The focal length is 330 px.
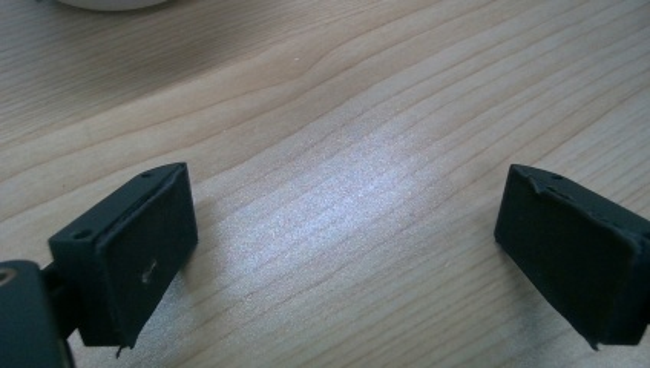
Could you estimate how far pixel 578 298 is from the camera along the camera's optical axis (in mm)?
61

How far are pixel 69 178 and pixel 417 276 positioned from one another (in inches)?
4.44

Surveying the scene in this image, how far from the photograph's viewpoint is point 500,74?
0.414 ft

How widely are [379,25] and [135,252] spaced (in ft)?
0.39

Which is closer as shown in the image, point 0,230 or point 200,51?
point 0,230

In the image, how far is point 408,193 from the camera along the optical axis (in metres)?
0.11

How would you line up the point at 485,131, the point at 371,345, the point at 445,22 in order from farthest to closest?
the point at 445,22
the point at 485,131
the point at 371,345

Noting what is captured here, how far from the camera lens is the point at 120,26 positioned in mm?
131

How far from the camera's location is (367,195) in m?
0.11

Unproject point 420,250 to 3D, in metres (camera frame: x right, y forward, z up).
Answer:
(0.029, 0.099, -0.020)

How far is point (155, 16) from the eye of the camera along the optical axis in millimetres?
134

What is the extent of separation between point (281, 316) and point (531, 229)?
0.07 meters

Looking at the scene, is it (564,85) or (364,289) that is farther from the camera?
(564,85)

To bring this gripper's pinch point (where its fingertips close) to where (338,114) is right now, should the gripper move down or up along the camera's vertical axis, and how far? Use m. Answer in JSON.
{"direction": "up", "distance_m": 0.027}

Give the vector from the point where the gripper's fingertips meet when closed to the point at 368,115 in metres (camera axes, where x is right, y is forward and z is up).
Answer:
(0.006, 0.006, 0.026)

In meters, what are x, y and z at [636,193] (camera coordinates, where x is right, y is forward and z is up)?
(0.102, 0.108, -0.003)

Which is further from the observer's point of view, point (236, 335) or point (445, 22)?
point (445, 22)

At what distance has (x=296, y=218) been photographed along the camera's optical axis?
0.10 metres

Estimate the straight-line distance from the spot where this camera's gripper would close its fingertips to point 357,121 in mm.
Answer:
24

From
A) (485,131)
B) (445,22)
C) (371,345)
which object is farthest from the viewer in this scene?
(445,22)

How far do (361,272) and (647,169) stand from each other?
0.341ft

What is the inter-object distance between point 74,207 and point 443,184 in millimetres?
116

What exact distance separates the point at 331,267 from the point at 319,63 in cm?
7.6

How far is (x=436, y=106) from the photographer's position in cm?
12.0

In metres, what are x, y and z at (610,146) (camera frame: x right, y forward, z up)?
(0.099, 0.115, 0.013)

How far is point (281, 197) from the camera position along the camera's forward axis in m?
0.10

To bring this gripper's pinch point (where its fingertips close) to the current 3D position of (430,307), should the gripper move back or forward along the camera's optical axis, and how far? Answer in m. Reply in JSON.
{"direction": "back", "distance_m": 0.018}
